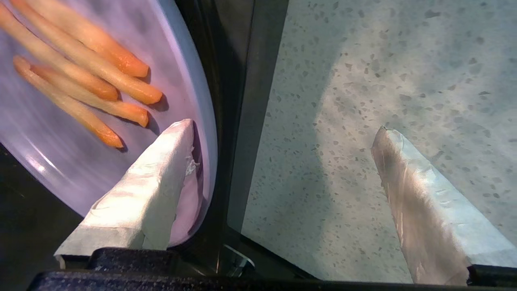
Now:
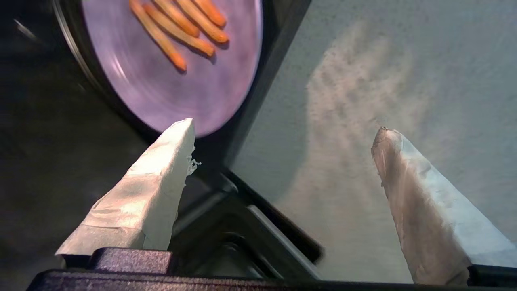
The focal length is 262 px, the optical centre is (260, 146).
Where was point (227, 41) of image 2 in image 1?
[161, 98]
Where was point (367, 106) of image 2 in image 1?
[419, 134]
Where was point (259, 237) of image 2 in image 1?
out of view
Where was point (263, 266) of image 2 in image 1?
out of view
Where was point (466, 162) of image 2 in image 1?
out of view
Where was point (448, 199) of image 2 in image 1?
on the gripper
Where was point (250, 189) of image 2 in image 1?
[271, 254]
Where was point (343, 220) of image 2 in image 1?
out of view
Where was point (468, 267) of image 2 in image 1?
on the gripper
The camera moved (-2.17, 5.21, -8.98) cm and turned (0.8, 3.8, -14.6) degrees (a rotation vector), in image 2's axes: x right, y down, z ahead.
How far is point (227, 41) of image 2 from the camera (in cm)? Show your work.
Same point in image 1: (161, 98)
Lens distortion: small
Corrected for the turn = (161, 98) rotated by (-0.8, -3.8, 14.6) degrees = (157, 74)
Parallax in x = 157 - 227 = -70 px
Pixels from centre = 157 - 260 = -103 px
Depth = (focal length * move right - pixels from centre * move ahead) / parallax = (262 * (-2.17) - (-103) * (-8.98)) / (-70) = (-568.54 - 924.94) / (-70) = -1493.48 / (-70) = 21.3 cm
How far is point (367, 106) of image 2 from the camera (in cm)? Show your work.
Same point in image 1: (419, 134)
Lens distortion: small
Corrected for the turn = (419, 134) rotated by (-0.8, -3.8, 14.6) degrees = (394, 175)
Parallax in y = 175 - 106 = 69 px
Pixels from centre = 175 - 146 = 29 px
Depth = (focal length * move down - pixels from centre * move ahead) / parallax = (262 * 5.21 - 29 * (-8.98)) / 69 = (1365.02 - (-260.42)) / 69 = 1625.44 / 69 = 23.6 cm
